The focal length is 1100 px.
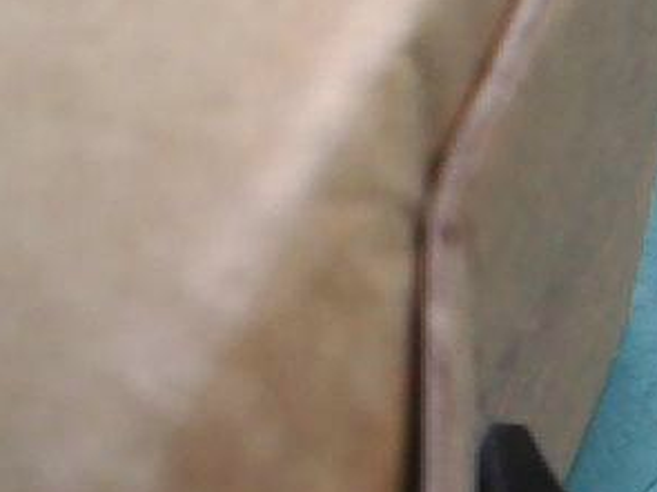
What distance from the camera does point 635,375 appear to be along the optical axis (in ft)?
0.765

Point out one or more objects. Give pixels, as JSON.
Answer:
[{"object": "side wall", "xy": [602, 185]}]

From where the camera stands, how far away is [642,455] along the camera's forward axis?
0.227m

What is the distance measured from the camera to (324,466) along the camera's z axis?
82mm

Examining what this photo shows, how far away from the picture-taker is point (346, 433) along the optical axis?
0.273 ft

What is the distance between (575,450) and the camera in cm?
22.2
